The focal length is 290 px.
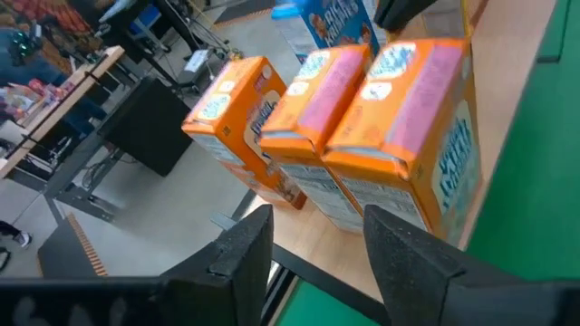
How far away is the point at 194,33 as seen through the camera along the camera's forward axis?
3375 millimetres

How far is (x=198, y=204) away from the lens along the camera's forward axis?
78.11 inches

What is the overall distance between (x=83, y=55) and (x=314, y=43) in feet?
9.602

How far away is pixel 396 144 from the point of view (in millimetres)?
112

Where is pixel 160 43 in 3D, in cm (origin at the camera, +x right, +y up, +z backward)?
(-163.6, 152.3, -361.8)

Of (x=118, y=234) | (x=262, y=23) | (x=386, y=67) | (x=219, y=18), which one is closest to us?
(x=386, y=67)

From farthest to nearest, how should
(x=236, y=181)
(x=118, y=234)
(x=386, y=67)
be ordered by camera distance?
(x=118, y=234)
(x=236, y=181)
(x=386, y=67)

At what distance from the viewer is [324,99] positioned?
14.6 centimetres

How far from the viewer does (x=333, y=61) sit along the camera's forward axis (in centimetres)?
16.1

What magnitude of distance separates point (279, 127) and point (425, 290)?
10.2 centimetres

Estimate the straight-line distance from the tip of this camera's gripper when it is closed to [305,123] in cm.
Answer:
5.1

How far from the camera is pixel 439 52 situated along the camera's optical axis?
0.126 meters

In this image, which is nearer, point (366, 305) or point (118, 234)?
point (366, 305)

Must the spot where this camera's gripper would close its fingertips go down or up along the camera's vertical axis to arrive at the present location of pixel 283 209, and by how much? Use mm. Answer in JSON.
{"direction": "down", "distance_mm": 24}

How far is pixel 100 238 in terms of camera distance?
2377 millimetres

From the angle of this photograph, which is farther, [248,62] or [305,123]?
[248,62]

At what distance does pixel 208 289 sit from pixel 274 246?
0.183 metres

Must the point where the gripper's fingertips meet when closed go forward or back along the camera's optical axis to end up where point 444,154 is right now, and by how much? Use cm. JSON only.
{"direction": "forward", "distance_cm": 2.1}

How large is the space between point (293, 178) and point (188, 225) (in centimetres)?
189.8

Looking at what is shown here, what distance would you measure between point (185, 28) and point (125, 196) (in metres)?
1.789

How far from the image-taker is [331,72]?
0.156 metres

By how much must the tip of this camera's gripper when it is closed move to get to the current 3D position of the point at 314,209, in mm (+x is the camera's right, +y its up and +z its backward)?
(10, -21, -156)

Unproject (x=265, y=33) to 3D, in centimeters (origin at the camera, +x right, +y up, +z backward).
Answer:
(-28.0, 134.8, -297.2)

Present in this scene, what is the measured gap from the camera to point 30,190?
3.623 meters

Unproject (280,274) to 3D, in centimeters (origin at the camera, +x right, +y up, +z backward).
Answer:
(-1.7, -15.6, -41.7)

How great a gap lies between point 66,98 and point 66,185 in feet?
2.341

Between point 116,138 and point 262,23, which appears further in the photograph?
point 262,23
